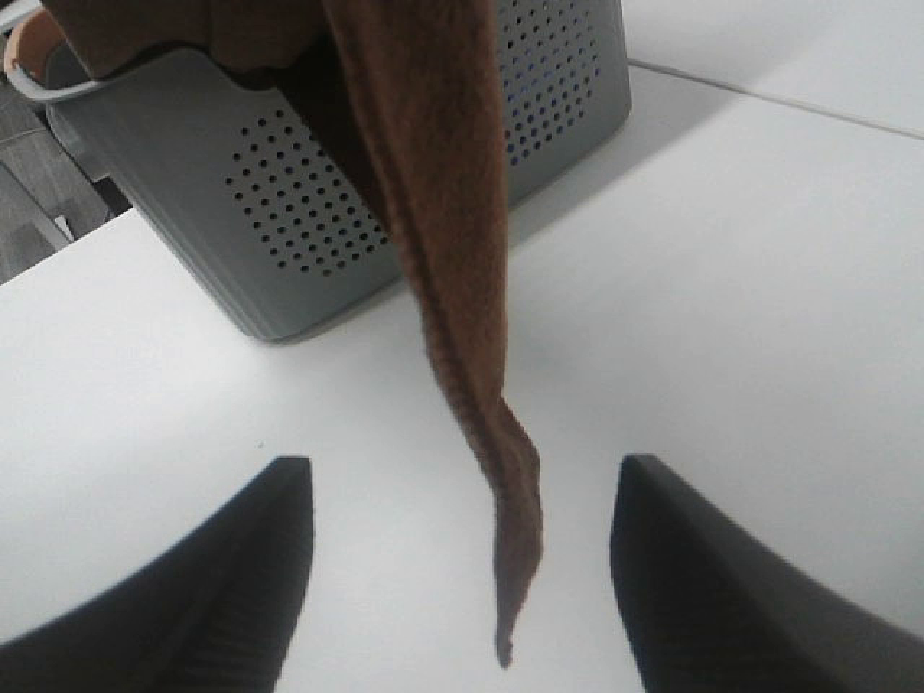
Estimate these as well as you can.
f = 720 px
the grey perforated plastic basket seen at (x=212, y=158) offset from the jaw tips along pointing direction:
253 millimetres
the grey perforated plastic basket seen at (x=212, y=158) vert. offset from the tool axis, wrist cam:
up: 22 millimetres
